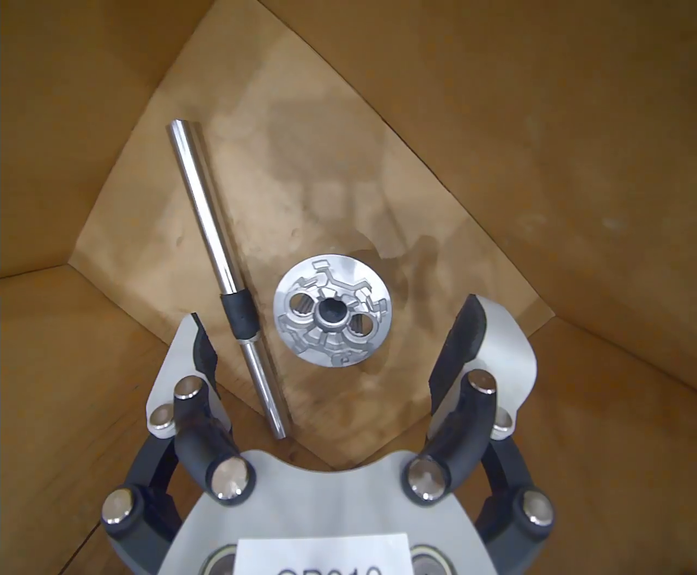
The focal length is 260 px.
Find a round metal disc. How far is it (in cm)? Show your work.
Location: (332, 306)
Edge pixels: (273, 310), (391, 310)
Size in the image = 391 - 273 = 118 px
Real size ≈ 5.8 cm
Distance from the camera = focal length × real size / size in the image = 260 × 5.8 / 118 = 12.8 cm
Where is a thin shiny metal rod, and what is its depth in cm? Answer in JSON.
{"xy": [187, 146], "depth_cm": 15.2}
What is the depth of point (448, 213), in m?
0.165
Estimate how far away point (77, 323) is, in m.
0.168
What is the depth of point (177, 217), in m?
0.176
